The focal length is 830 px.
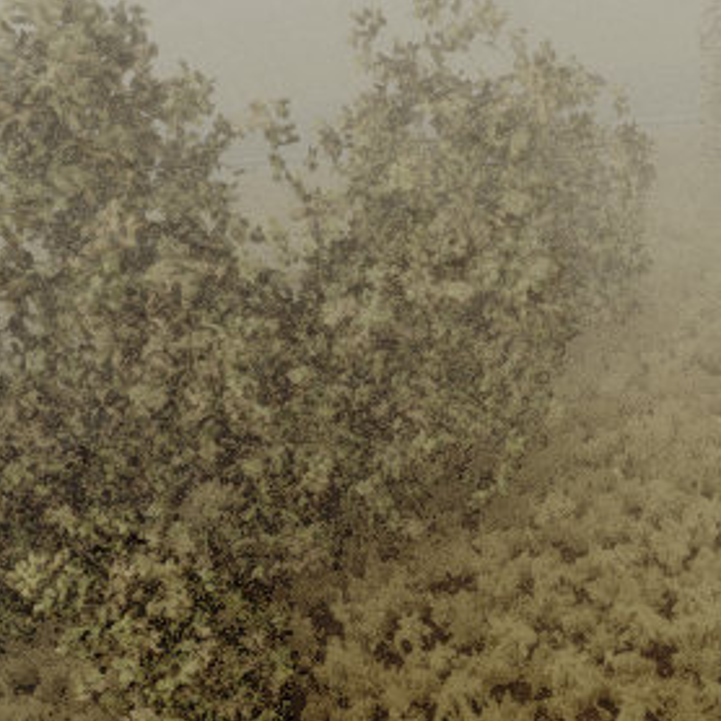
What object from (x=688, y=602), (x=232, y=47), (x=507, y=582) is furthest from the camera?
(x=232, y=47)

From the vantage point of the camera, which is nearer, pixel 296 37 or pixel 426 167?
pixel 426 167

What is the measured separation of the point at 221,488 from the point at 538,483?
12.6ft

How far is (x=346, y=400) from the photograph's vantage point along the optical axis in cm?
989

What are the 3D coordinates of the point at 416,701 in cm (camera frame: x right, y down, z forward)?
(58, 364, 847)

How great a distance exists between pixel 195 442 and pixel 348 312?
2209 millimetres

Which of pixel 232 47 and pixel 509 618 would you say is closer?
pixel 509 618

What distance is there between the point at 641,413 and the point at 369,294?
15.9 ft

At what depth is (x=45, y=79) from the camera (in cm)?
850

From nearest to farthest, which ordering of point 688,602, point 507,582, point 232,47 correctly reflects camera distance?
1. point 688,602
2. point 507,582
3. point 232,47

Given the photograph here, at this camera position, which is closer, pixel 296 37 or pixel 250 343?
pixel 250 343

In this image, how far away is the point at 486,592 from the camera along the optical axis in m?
9.38

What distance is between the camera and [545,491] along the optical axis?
10863 millimetres

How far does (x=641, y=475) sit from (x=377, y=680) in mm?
4507

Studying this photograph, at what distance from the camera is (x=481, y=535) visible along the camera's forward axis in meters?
10.7

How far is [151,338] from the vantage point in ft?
29.2

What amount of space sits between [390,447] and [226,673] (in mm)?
3108

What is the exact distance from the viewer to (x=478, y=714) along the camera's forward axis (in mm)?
8172

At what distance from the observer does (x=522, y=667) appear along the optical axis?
813cm

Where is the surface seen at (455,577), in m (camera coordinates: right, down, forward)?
(1.19, 2.73, 10.11)

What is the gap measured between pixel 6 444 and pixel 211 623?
342cm
